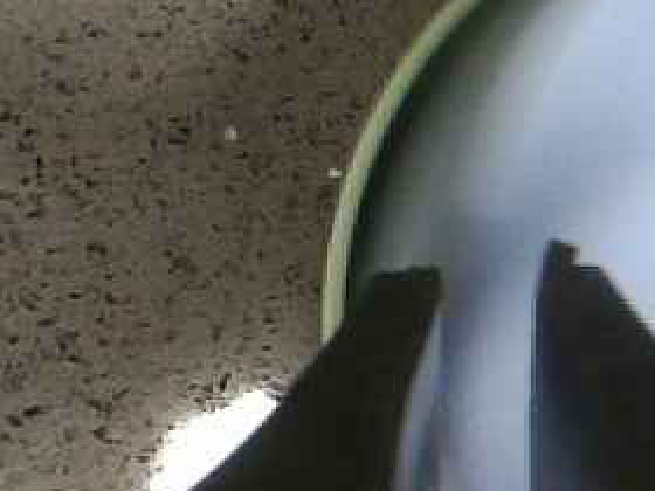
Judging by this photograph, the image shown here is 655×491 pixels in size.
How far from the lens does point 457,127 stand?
0.662 ft

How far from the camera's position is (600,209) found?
20.5 centimetres

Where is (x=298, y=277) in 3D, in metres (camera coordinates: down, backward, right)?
(0.006, -0.228, -0.005)

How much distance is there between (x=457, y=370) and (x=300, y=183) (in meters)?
0.067

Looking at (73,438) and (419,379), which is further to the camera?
(73,438)

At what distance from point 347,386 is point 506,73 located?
0.111 metres

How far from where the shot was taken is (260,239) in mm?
226

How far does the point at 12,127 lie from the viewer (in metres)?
0.218

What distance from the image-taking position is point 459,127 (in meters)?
0.201

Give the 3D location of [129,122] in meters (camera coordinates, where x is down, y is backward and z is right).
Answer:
(-0.023, -0.221, -0.037)

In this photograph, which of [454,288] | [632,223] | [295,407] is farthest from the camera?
[632,223]

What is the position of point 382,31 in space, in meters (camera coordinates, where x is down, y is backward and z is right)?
(-0.042, -0.227, 0.010)

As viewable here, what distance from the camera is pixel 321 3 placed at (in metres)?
0.225

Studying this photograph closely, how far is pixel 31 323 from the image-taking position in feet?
0.725

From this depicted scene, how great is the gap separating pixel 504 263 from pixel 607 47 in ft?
0.135

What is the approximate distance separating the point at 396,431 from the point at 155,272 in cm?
14.1

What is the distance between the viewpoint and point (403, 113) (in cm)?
22.0

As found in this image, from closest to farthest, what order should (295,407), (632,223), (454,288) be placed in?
(295,407), (454,288), (632,223)

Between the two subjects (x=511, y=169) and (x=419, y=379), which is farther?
(x=511, y=169)

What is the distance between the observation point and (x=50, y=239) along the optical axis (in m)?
0.220

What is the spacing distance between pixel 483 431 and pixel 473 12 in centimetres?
8.9

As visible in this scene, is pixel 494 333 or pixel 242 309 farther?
pixel 242 309

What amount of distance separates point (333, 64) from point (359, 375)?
13.6 centimetres
